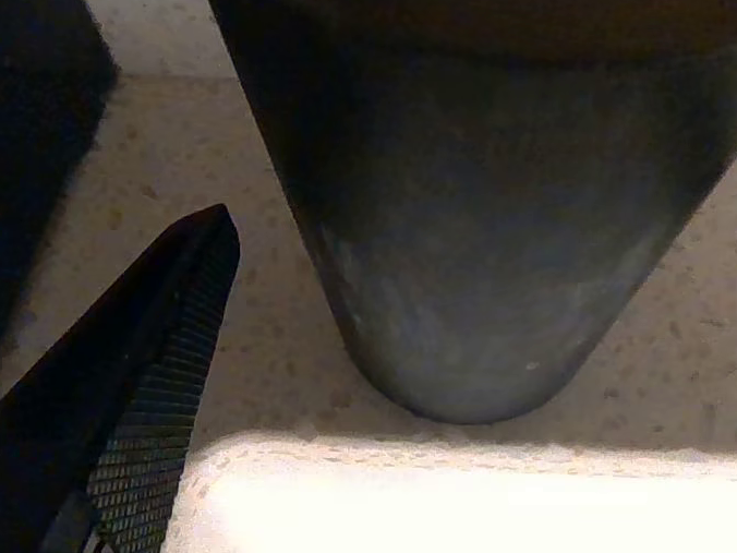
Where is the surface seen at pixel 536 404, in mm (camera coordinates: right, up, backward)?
(39, -30, -162)

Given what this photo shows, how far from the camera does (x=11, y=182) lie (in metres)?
0.173

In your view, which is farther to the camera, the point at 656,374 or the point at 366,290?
the point at 656,374

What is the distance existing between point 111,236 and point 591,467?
138mm

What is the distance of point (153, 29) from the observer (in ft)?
0.713

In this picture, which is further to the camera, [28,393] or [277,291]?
[277,291]

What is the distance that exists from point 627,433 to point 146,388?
0.123 m

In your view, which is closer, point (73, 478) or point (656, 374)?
point (73, 478)

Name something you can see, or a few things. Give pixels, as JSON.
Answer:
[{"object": "dark tapered cup", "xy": [505, 191]}]

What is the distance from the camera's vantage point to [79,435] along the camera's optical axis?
0.244 feet

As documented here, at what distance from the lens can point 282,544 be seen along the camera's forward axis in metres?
0.191

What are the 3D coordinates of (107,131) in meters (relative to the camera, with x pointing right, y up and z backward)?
(-0.075, 0.042, -0.215)

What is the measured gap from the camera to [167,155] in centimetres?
21.3

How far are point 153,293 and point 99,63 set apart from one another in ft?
0.473

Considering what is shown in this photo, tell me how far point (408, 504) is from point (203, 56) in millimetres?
147

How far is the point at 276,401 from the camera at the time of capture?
6.85 inches

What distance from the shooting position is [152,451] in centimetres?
8.6

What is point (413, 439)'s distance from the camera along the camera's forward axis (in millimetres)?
168
